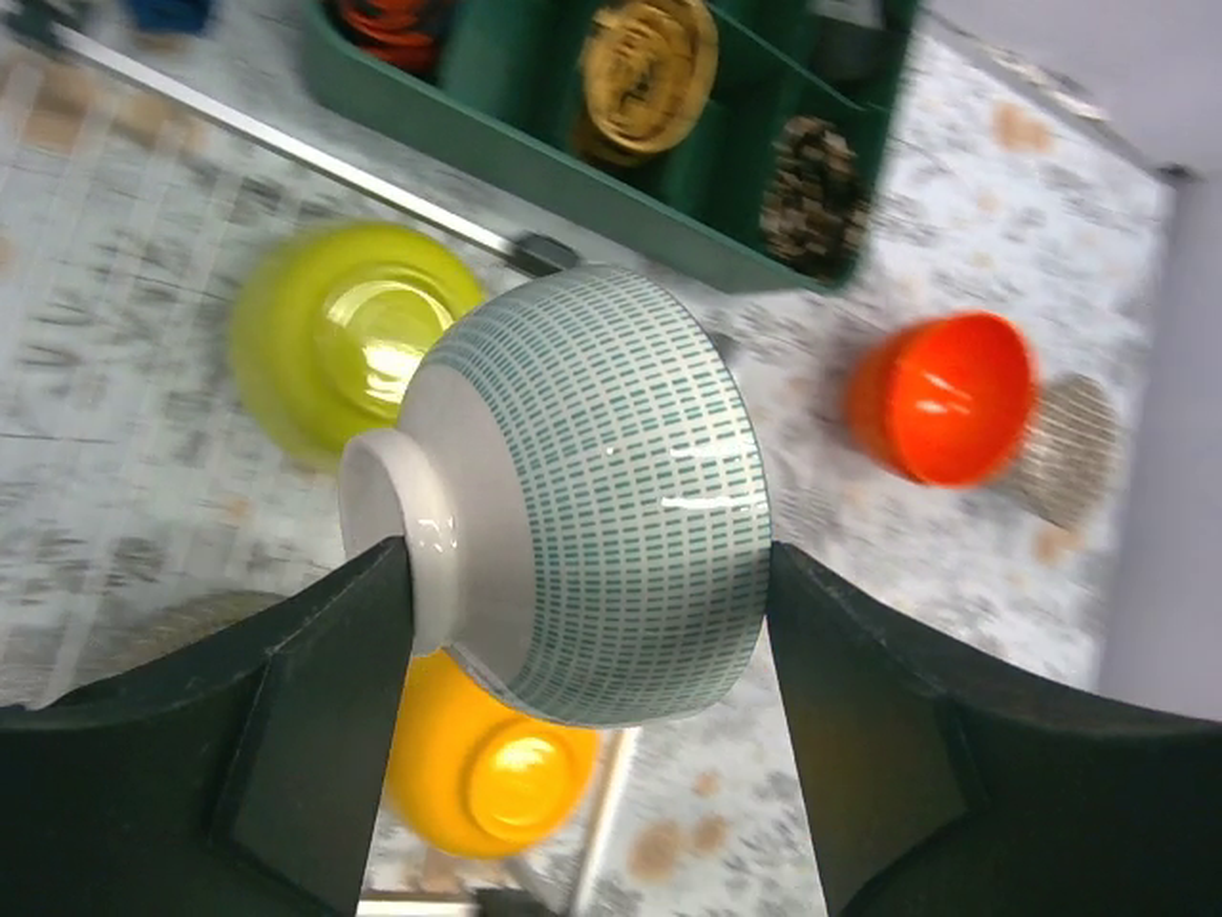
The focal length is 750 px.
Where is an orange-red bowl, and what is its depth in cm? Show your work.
Position in the image: (940, 405)
Edge pixels: (851, 425), (1035, 384)
Apparent span = sqrt((1035 - 851)^2 + (425 - 384)^2) = 189 px
Actual span: about 12.1 cm
Distance from the camera = focal length * actual span / apparent span = 750 * 12.1 / 189 = 48.0 cm
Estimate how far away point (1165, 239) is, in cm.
71.4
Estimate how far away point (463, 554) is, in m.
0.142
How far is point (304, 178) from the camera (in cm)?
35.1
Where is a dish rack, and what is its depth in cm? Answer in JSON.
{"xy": [146, 495], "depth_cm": 33.1}
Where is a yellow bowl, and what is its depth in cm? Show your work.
Position in the image: (340, 310)
Edge pixels: (263, 429), (408, 230)
Apparent span = sqrt((408 - 263)^2 + (429 - 230)^2) = 246 px
Actual span: about 9.7 cm
Distance from the camera = focal length * actual span / apparent span = 750 * 9.7 / 246 = 29.6 cm
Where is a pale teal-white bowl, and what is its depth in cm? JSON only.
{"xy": [566, 476], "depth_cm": 13.3}
